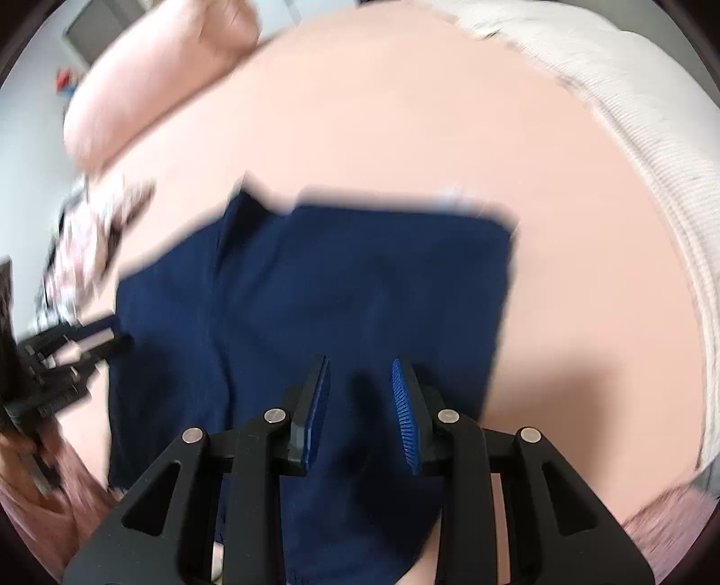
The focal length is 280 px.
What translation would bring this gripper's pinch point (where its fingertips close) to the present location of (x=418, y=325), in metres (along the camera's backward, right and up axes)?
(-0.019, 0.032, 0.022)

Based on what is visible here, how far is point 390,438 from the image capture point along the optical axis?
13.1cm

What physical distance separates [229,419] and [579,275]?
0.800ft

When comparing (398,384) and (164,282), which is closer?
(398,384)

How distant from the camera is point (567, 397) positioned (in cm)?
11.4

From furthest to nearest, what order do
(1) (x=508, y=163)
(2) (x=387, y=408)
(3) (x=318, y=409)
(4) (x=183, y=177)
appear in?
(4) (x=183, y=177) → (1) (x=508, y=163) → (2) (x=387, y=408) → (3) (x=318, y=409)

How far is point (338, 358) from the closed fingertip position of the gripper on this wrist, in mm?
27

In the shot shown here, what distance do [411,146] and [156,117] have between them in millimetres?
836

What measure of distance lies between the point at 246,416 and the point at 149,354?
127mm

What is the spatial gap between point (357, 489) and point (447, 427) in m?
0.085

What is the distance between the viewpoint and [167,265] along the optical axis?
0.748ft

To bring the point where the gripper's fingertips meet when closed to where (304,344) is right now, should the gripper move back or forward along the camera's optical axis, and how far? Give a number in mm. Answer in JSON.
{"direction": "forward", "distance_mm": 33}

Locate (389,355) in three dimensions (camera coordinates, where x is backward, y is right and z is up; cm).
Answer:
(-14.8, 1.8, -3.1)

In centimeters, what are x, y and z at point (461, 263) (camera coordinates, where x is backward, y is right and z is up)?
(-15.3, 6.1, 2.0)

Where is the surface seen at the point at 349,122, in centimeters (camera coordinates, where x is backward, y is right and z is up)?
(-24.2, -0.7, 17.9)

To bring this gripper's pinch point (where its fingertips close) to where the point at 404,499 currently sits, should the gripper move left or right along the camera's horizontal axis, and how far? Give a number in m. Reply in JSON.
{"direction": "right", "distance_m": 0.024}

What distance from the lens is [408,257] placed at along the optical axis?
162 mm

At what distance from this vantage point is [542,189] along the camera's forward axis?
0.163 m

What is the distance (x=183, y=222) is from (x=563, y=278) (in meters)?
0.347

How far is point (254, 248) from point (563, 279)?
21.7 cm

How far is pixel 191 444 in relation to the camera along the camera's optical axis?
6.2 cm

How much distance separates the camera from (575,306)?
0.130m

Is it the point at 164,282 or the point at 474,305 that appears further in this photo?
the point at 164,282

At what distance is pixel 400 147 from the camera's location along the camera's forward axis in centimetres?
21.0

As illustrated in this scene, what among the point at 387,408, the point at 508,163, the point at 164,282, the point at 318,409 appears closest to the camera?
the point at 318,409

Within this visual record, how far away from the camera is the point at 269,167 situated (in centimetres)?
24.4

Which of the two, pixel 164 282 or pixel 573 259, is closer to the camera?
pixel 573 259
